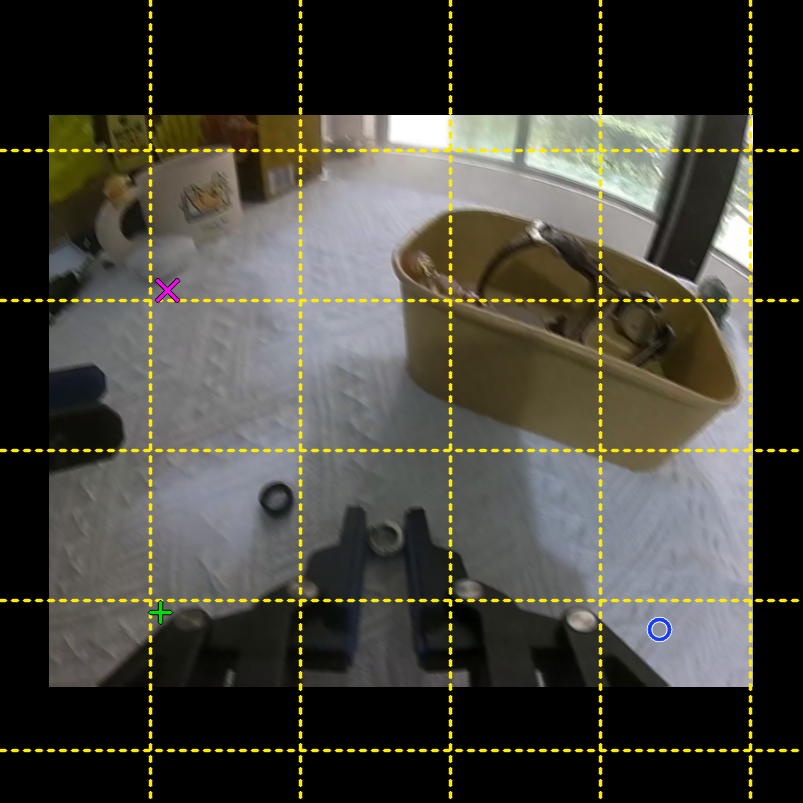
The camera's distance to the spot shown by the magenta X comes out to 23.0 cm.
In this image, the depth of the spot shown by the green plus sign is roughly 9.6 cm.
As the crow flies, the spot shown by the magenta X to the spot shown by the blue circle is 35.1 cm.
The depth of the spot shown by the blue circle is 9.6 cm.
